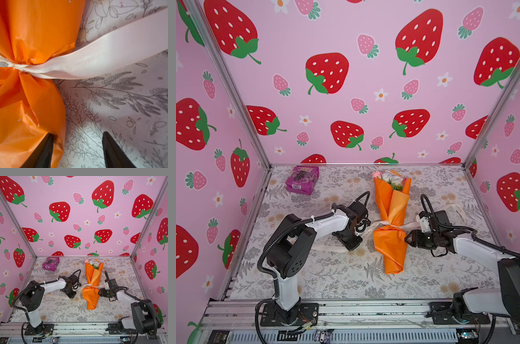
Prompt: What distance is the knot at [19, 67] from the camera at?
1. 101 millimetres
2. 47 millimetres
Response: 1

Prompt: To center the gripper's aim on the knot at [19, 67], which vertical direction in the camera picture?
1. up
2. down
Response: 1

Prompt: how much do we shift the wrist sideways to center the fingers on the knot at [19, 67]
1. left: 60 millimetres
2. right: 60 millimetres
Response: 1

